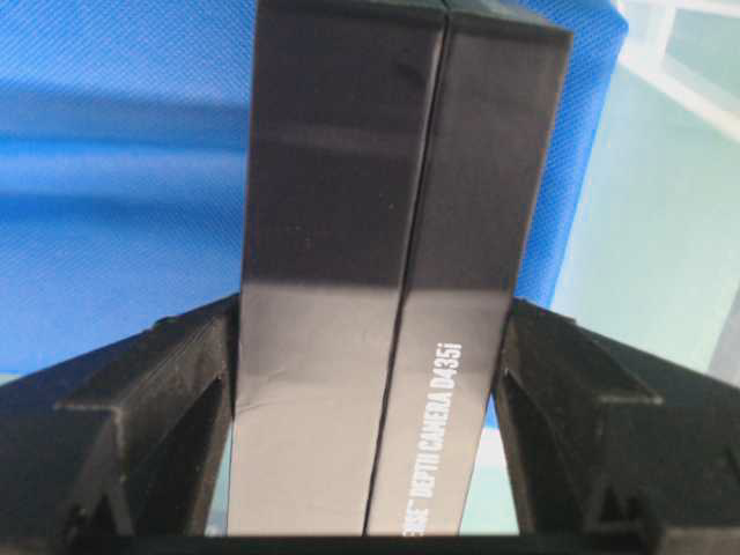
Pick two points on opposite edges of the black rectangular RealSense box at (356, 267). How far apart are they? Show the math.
Physical size: about 4.8 cm
Opposite edges: (244, 261), (515, 277)
Apparent size = sqrt((515 - 244)^2 + (277 - 261)^2) = 271 px
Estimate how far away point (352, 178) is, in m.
0.125
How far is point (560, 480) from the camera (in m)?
0.120
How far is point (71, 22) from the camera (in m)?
0.201
